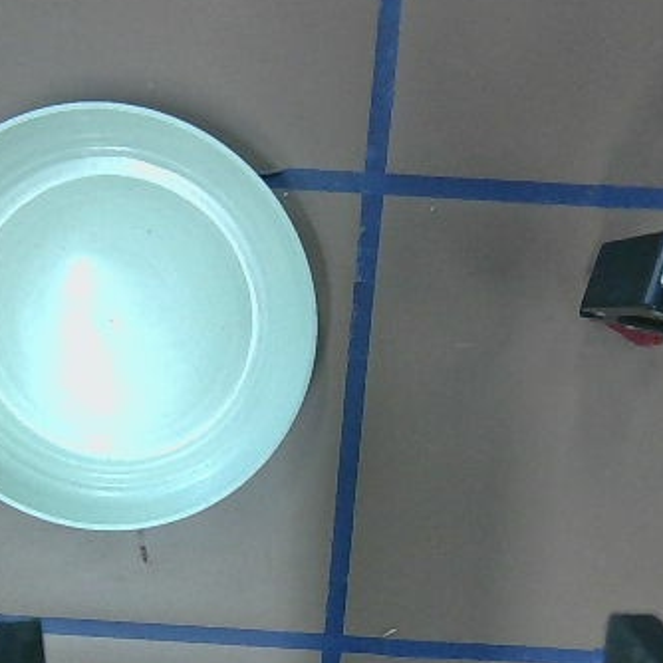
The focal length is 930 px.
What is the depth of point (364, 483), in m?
0.47
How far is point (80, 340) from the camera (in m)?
0.45
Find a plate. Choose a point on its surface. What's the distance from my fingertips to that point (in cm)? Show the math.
Where the fingertips would meet: at (323, 637), depth ≈ 15.9 cm
Plate: at (102, 294), depth ≈ 44.1 cm
Ahead = object depth − fingertip depth = 44.1 − 15.9 = 28.2 cm
Right of the fingertips ≈ -8.5 cm
Down from the fingertips ≈ -9.4 cm
Straight-line distance = √(ahead² + right² + down²) = √(28.2² + (-8.5)² + (-9.4)²) = 30.9 cm
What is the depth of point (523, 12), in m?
0.41
